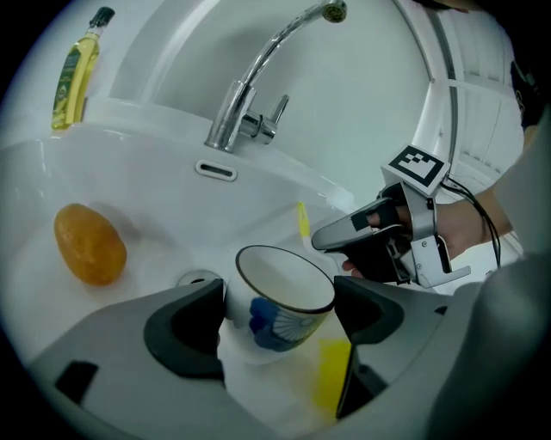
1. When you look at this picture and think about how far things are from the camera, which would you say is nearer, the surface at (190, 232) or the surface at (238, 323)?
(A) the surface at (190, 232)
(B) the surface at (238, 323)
B
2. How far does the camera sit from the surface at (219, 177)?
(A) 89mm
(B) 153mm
B
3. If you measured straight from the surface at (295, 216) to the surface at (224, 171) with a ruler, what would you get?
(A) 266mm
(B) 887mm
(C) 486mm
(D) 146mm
D
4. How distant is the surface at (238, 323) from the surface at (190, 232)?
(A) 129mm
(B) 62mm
A
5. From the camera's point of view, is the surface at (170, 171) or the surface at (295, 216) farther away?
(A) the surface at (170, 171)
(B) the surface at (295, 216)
B
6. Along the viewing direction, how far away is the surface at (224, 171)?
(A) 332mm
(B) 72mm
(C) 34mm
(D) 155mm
D
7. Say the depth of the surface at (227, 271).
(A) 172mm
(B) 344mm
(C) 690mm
A
